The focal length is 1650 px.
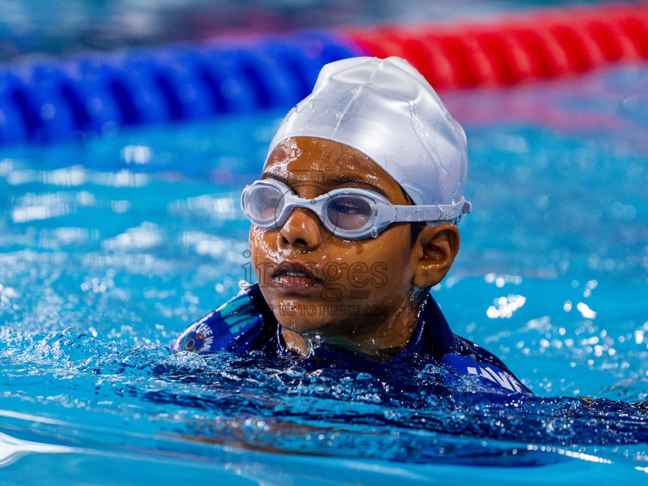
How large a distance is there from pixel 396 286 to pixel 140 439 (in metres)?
0.71

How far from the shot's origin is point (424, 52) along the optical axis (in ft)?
44.4

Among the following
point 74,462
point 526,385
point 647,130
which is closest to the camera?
point 74,462

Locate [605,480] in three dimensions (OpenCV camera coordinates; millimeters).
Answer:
(625, 528, 3676)

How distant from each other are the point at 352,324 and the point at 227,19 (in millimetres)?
14880

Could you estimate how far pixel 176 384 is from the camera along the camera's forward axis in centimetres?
398

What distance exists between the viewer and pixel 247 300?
454cm

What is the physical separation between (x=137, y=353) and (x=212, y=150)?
256 inches

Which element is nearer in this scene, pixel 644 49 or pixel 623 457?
pixel 623 457

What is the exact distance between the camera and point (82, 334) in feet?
15.7

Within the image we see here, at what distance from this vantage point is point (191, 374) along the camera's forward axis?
4.07 meters

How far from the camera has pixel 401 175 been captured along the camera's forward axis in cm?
389

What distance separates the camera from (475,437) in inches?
147

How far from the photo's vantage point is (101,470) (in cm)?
361

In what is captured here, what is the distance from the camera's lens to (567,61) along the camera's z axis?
1432cm

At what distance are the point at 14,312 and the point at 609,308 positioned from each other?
2.53 metres

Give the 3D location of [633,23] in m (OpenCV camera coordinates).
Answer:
(2.88, -2.05, 15.39)

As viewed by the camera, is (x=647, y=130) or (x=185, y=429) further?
(x=647, y=130)

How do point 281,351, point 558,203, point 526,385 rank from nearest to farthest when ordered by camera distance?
point 281,351 → point 526,385 → point 558,203

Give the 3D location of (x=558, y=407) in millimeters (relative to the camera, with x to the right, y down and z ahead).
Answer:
(569, 400, 4007)

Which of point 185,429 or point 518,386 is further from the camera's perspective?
point 518,386

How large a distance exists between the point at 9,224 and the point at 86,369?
13.3ft

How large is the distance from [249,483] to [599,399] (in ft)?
4.20
